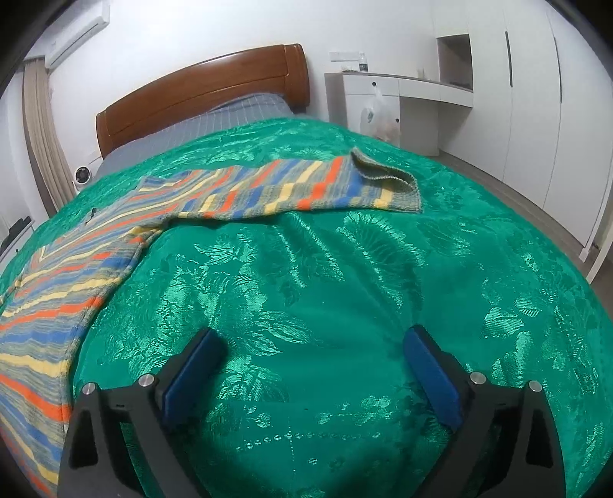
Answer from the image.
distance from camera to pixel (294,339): 9.6 cm
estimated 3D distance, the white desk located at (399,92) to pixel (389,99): 8.7 cm
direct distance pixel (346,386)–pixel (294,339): 2.9 cm
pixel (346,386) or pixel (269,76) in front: pixel (346,386)
